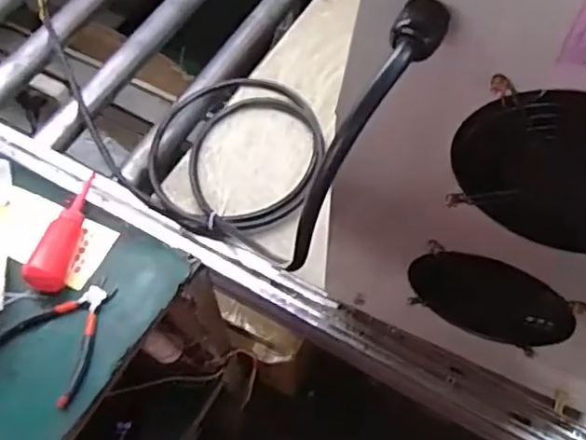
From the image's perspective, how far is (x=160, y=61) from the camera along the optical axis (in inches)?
49.68

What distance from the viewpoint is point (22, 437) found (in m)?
0.632

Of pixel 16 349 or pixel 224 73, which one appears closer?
pixel 16 349

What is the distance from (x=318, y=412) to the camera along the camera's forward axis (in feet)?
4.370

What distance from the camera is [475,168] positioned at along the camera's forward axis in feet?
1.292

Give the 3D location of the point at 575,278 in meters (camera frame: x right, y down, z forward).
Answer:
(0.223, 0.046, 0.466)

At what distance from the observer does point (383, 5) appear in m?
0.316

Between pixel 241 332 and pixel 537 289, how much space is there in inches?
31.05

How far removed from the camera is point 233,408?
52.69 inches

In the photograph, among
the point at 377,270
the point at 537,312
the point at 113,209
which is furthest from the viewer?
the point at 113,209

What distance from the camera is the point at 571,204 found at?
1.250 feet

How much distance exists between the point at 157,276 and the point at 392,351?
299 mm

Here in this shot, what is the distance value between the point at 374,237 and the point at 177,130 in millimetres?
442

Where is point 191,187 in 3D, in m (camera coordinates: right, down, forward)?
(-0.141, -0.044, 0.815)

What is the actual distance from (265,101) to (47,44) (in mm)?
415

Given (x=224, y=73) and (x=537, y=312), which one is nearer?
(x=537, y=312)

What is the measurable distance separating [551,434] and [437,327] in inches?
6.95

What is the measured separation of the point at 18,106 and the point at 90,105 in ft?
1.641

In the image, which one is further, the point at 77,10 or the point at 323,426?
the point at 323,426

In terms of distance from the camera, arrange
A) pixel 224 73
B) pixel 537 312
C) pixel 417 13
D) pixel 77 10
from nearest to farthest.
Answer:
1. pixel 417 13
2. pixel 537 312
3. pixel 224 73
4. pixel 77 10

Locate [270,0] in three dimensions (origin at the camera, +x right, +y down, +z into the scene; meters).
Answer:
(-0.039, -0.380, 1.020)

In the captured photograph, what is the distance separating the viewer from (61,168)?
874 mm

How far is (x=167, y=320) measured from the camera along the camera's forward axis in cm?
105.1
